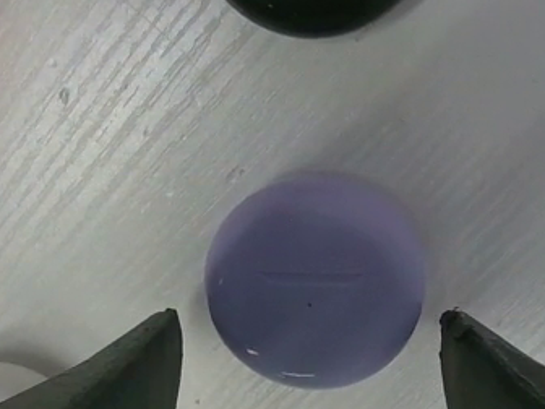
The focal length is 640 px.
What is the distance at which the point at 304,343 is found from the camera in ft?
0.445

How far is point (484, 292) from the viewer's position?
14.7 cm

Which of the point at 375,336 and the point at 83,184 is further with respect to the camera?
the point at 83,184

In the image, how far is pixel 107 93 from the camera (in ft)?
0.488

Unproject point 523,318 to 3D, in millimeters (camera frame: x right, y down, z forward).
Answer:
(61, 28, 147)

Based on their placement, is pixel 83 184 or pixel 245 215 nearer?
pixel 245 215

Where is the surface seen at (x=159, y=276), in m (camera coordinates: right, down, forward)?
(-0.028, 0.018, 0.159)

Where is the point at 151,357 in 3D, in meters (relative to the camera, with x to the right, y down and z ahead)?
(-0.023, 0.030, 0.122)

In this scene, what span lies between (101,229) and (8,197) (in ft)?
0.078

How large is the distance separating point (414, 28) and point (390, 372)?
0.082 m

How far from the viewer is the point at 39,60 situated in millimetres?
149

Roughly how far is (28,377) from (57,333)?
13 millimetres

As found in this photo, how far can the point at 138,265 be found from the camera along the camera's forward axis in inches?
6.25

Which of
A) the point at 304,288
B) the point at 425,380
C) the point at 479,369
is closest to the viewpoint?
the point at 479,369

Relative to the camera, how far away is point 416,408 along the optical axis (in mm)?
157

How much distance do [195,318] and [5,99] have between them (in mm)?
68

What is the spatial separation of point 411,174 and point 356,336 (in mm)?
39

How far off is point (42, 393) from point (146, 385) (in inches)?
1.00

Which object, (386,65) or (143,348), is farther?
(386,65)

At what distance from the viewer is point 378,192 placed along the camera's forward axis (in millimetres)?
145

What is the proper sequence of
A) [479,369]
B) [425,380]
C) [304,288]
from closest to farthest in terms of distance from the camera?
1. [479,369]
2. [304,288]
3. [425,380]

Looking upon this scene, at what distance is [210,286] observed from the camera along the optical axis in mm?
139

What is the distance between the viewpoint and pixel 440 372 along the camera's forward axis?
0.154 meters
